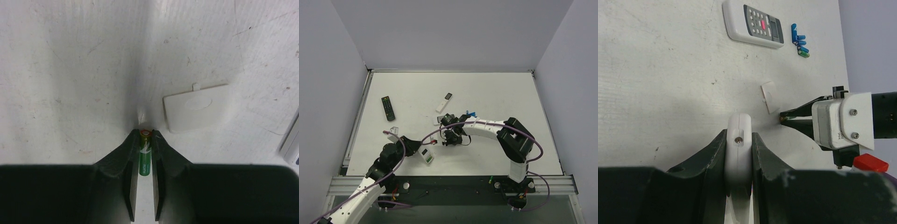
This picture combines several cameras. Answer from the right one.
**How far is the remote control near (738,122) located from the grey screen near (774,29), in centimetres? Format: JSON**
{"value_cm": 25.0}

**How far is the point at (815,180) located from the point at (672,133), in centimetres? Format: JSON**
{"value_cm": 16.7}

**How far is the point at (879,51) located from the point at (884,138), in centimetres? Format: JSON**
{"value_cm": 65.3}

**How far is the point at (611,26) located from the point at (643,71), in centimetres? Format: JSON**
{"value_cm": 4.0}

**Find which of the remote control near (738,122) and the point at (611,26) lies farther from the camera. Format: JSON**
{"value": "point at (611,26)"}

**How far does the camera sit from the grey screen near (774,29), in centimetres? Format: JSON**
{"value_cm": 31.0}

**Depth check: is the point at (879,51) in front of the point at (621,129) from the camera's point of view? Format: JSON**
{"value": false}

